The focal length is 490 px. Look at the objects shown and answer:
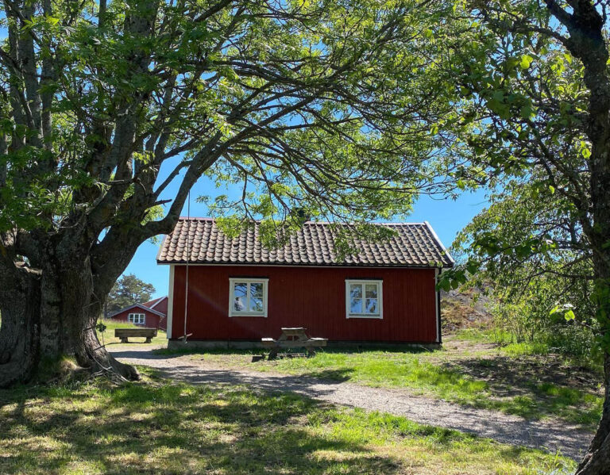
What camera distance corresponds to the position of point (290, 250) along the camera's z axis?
20.1m

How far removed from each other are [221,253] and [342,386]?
10.2 meters

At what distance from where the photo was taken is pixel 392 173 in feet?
33.4

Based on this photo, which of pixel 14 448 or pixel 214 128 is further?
pixel 214 128

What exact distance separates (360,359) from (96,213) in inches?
370

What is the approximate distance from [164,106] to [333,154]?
5.10 metres

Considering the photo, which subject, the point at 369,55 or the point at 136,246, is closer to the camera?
the point at 369,55

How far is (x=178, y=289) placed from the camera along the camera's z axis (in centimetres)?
1889

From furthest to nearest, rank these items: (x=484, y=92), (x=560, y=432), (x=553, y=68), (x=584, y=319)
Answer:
(x=584, y=319) > (x=560, y=432) > (x=553, y=68) > (x=484, y=92)

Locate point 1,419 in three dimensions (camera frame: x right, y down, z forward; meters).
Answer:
(-4.04, 2.42, 6.52)

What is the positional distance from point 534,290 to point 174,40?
9.02 m

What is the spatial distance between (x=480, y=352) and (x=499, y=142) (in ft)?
48.3

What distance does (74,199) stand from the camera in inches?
307

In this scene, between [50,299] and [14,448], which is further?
[50,299]

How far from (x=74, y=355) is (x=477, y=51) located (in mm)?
8088

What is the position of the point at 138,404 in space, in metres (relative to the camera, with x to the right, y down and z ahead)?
(-2.57, 2.59, 7.56)

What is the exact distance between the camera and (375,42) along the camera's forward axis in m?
7.66

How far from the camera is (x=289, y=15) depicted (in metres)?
8.92

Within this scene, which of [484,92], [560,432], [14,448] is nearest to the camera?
[484,92]

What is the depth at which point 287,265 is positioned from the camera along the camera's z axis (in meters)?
19.3

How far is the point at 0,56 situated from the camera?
8.33 m

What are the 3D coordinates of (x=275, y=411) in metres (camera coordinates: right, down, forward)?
(-0.47, 2.75, 7.75)

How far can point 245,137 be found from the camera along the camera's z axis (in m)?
10.2
